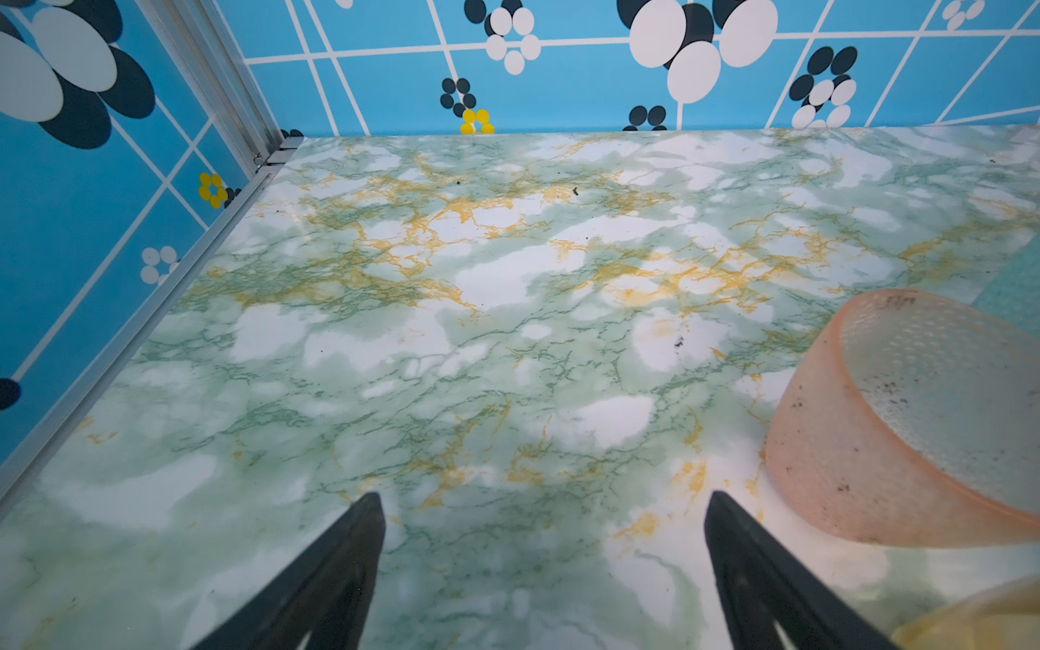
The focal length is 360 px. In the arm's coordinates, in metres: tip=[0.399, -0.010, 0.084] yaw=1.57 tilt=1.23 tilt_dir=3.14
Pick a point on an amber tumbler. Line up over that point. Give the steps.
Amber tumbler: pixel (918, 468)
Where the gripper would land: (540, 569)
Error right in the picture ≈ 0.101 m
Error up in the picture ≈ 0.007 m
Picture right, in the arm's axes = (cos(yaw), sin(yaw)) = (cos(1.57), sin(1.57)) = (0.001, 1.000)
Picture up, in the arm's axes = (-sin(yaw), cos(yaw)) = (-1.000, 0.001)
Move = error right × picture right + error up × picture up = 0.101 × (0.001, 1.000) + 0.007 × (-1.000, 0.001) = (-0.007, 0.101) m
Target = tip + move = (0.399, -0.010) + (-0.007, 0.101) = (0.392, 0.091) m
Length of the move = √((-0.007)² + 0.101²) = 0.101 m
Already lined up (within 0.02 m)? 0.101 ≥ 0.02, so no
